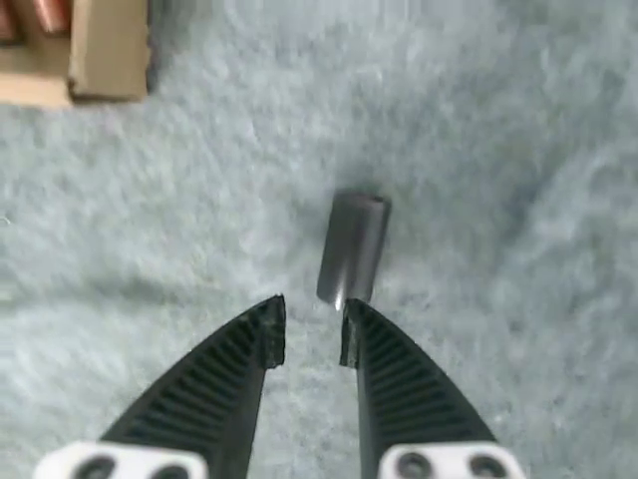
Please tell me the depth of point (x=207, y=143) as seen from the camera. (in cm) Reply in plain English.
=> The range from the camera to point (x=207, y=143) is 14.3 cm.
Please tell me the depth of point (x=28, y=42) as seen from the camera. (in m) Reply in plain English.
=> The range from the camera to point (x=28, y=42) is 0.133 m.
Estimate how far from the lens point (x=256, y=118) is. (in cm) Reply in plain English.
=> The estimated depth of point (x=256, y=118) from the camera is 14.1 cm.
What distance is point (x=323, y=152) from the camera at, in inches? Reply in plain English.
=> In this image, the depth of point (x=323, y=152) is roughly 5.6 in.
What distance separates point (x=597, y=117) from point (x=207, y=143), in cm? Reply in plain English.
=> The distance from point (x=597, y=117) to point (x=207, y=143) is 12.0 cm.
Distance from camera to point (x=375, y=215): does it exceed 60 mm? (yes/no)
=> yes
